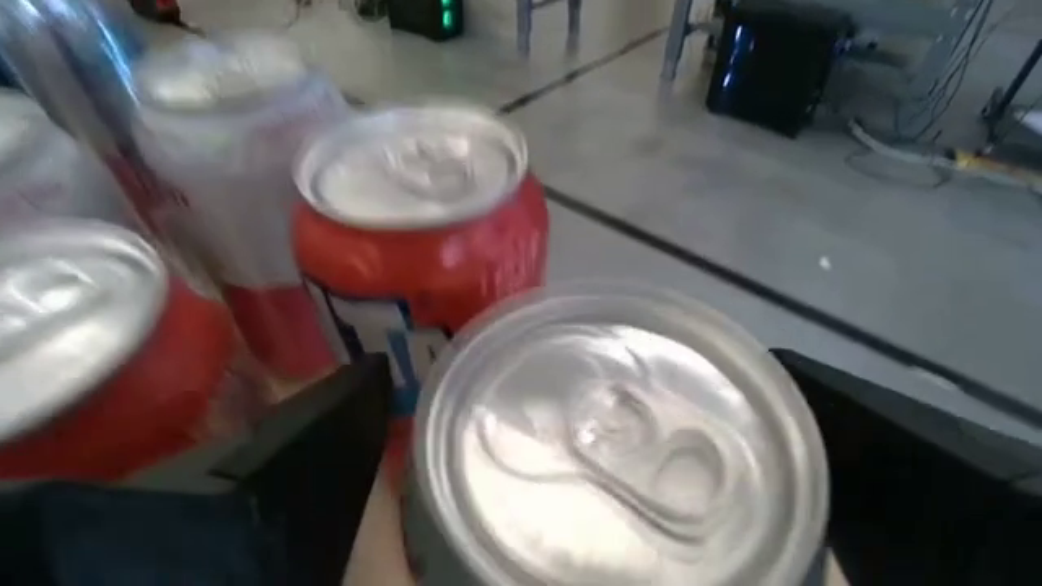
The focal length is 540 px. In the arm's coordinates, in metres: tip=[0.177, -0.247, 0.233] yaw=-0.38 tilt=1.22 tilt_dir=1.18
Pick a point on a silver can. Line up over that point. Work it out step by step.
Silver can: pixel (619, 440)
Spot straight below the gripper: (572, 387)
Error right in the picture ≈ 0.004 m
Error up in the picture ≈ -0.023 m
Picture right, in the arm's axes = (cos(yaw), sin(yaw)) = (cos(-0.38), sin(-0.38)) = (0.929, -0.371)
Picture up, in the arm's axes = (-sin(yaw), cos(yaw)) = (0.371, 0.929)
Move = error right × picture right + error up × picture up = 0.004 × (0.929, -0.371) + (-0.023) × (0.371, 0.929) = (-0.005, -0.023) m
New position = tip + move = (0.177, -0.247) + (-0.005, -0.023) = (0.172, -0.270) m
Distance to move = √((-0.005)² + (-0.023)²) = 0.024 m
Already lined up (within 0.02 m)? 0.024 ≥ 0.02, so no
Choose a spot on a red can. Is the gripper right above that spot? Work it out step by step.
Red can: pixel (427, 230)
Spot straight below the gripper: (572, 387)
Error right in the picture ≈ -0.031 m
Error up in the picture ≈ 0.025 m
Picture right, in the arm's axes = (cos(yaw), sin(yaw)) = (cos(-0.38), sin(-0.38)) = (0.929, -0.371)
Picture up, in the arm's axes = (-sin(yaw), cos(yaw)) = (0.371, 0.929)
Move = error right × picture right + error up × picture up = -0.031 × (0.929, -0.371) + 0.025 × (0.371, 0.929) = (-0.020, 0.035) m
New position = tip + move = (0.177, -0.247) + (-0.020, 0.035) = (0.157, -0.212) m
Distance to move = √((-0.020)² + 0.035²) = 0.040 m
Lined up (within 0.02 m)? 0.040 ≥ 0.02, so no
